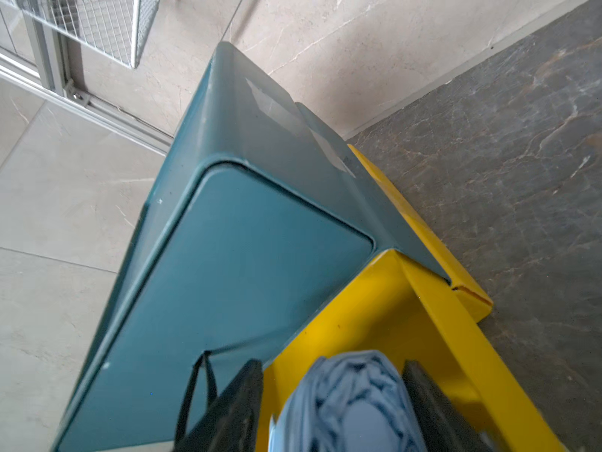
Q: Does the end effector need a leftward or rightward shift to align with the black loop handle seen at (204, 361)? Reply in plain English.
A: The lateral correction needed for the black loop handle seen at (204, 361) is to the left.
